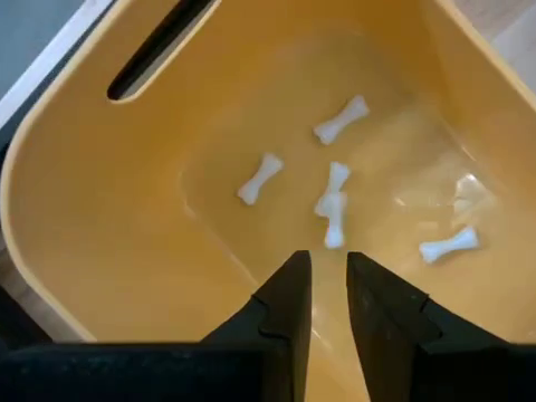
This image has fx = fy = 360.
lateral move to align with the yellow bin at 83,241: Left: 8.1 cm
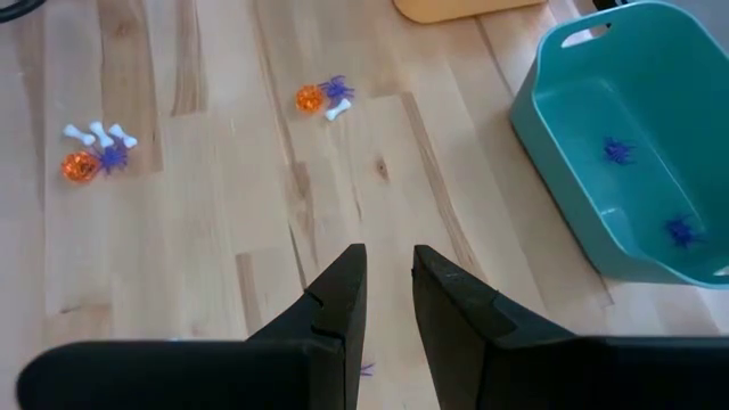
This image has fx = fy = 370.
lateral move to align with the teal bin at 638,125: Right: 24.3 cm
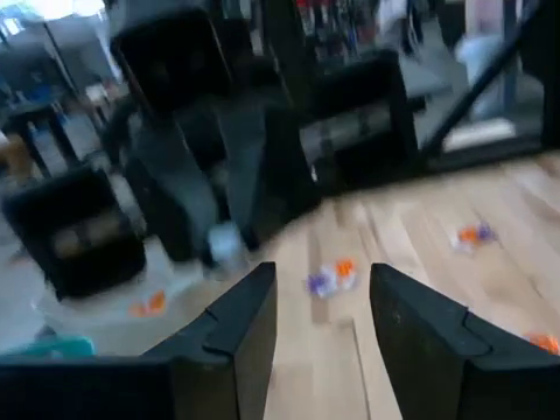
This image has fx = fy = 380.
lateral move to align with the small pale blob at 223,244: Left: 2.8 cm
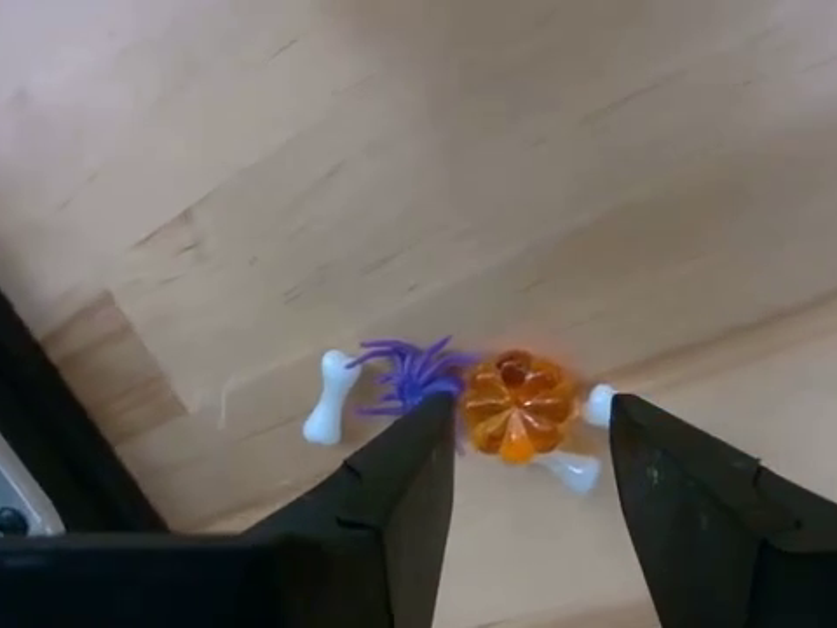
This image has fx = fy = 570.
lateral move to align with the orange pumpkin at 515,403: Left: 0.3 cm
